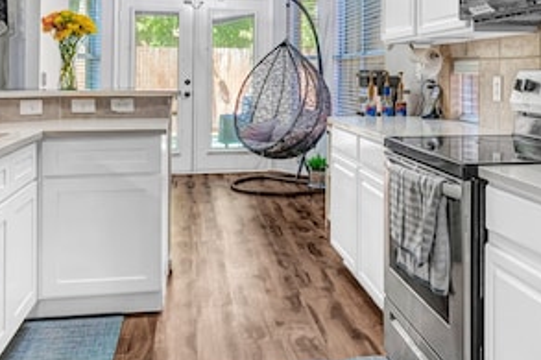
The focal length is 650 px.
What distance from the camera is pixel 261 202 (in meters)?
5.73

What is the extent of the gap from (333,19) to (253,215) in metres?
2.22

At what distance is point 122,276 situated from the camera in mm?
3132

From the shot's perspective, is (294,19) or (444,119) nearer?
(444,119)

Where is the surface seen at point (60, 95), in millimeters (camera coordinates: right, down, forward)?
(-1134, -471, 3619)

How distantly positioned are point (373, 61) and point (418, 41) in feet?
6.31

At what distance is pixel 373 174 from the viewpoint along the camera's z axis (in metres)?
2.95

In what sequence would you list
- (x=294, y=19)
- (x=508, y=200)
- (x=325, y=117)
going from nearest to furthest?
1. (x=508, y=200)
2. (x=325, y=117)
3. (x=294, y=19)

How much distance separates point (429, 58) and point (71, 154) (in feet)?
6.71

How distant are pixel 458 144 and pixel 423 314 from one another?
588 mm

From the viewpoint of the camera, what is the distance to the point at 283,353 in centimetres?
274

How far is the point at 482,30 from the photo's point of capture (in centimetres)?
256

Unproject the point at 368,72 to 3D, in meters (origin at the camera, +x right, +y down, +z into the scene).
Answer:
(0.75, -0.82, 4.88)

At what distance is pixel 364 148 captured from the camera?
307 cm

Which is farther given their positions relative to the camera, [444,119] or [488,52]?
[444,119]

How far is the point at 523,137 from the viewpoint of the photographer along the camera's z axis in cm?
253

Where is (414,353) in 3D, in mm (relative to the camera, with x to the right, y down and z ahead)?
(498, 586, 2294)

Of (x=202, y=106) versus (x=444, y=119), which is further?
(x=202, y=106)

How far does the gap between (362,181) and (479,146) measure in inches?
37.8

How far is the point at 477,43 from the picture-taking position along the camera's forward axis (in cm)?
323

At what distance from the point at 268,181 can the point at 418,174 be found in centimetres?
464

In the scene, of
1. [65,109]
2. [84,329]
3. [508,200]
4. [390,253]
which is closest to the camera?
[508,200]

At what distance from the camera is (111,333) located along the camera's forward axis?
9.77 feet
